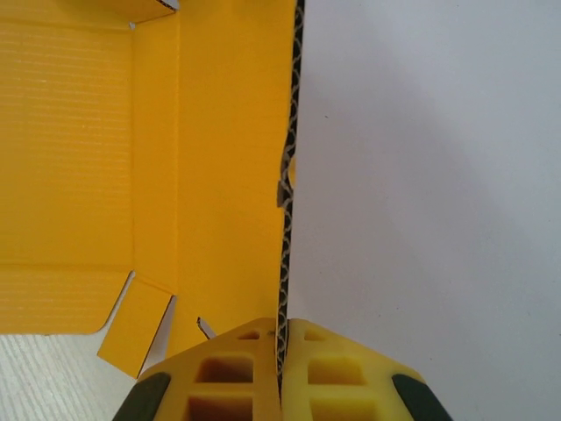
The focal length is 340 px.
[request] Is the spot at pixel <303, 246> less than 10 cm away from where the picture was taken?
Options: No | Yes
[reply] No
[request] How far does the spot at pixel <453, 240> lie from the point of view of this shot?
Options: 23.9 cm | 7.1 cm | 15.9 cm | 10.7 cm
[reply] 23.9 cm
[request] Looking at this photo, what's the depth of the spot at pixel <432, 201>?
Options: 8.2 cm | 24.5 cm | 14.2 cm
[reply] 24.5 cm
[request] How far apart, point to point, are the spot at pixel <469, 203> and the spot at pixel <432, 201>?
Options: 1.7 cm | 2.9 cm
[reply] 2.9 cm
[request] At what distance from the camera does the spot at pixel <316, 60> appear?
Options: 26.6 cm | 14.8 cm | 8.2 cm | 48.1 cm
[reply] 26.6 cm
